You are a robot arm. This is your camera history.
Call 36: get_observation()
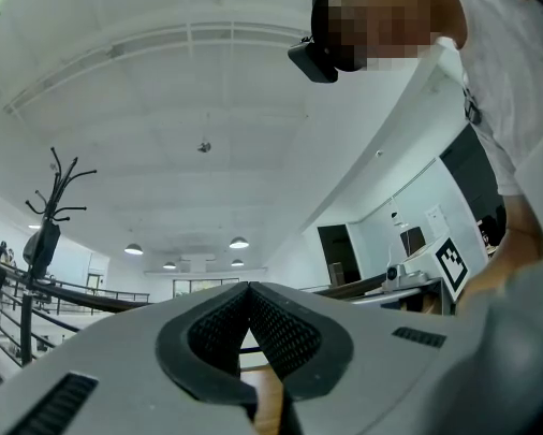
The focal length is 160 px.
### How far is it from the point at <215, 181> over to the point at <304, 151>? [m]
approximately 2.94 m

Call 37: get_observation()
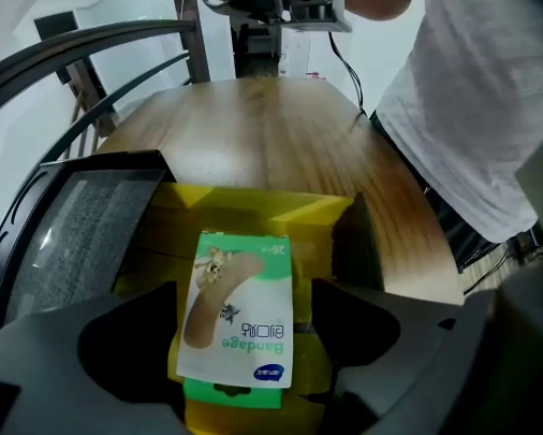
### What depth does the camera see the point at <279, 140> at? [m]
approximately 0.27 m

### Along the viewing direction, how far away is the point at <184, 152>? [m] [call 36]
approximately 3.72 m

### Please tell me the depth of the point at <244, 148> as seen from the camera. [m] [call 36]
approximately 4.07 m

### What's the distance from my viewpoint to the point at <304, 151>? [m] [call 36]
approximately 3.84 m

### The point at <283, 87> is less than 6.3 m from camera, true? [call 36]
yep

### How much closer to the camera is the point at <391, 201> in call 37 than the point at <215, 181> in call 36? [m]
4.77 m

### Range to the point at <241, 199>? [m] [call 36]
approximately 6.08 m

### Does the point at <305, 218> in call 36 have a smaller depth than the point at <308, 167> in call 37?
nope

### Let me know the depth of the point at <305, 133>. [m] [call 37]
approximately 0.28 m

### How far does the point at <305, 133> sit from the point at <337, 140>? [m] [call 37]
approximately 0.06 m

